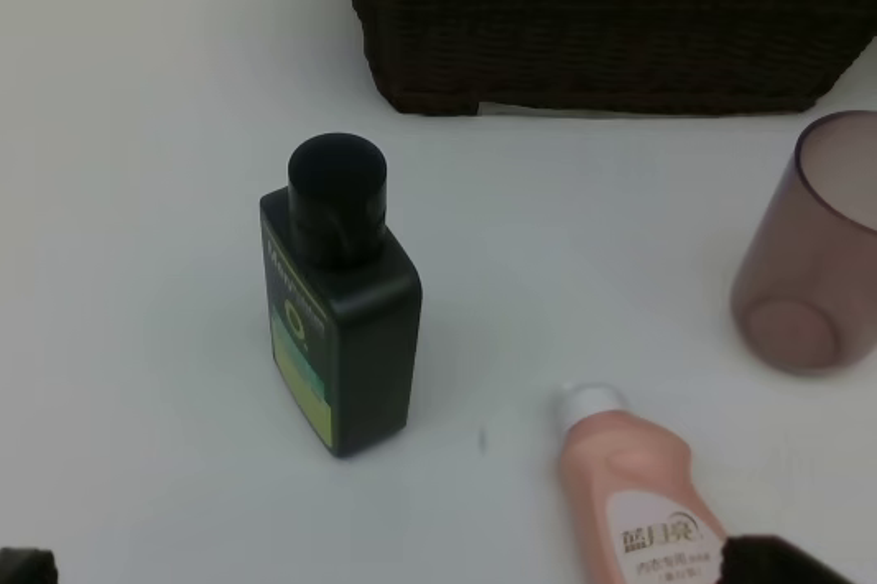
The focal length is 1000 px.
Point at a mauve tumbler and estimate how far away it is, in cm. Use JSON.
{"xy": [805, 285], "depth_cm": 40.4}
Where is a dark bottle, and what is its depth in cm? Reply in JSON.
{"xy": [344, 296], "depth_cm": 34.0}
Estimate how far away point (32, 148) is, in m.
0.53
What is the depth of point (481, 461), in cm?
42.4
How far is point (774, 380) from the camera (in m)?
0.45
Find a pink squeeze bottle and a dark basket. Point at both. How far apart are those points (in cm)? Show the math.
Pink squeeze bottle: pixel (652, 538), depth ≈ 36.8 cm
Dark basket: pixel (673, 22), depth ≈ 48.3 cm
Difference in the image plane ≈ 22.7 cm
Depth difference = 48.3 − 36.8 = 11.5 cm
Distance = √(difference in the image plane² + depth difference²) = √(22.7² + 11.5²) = 25.4 cm
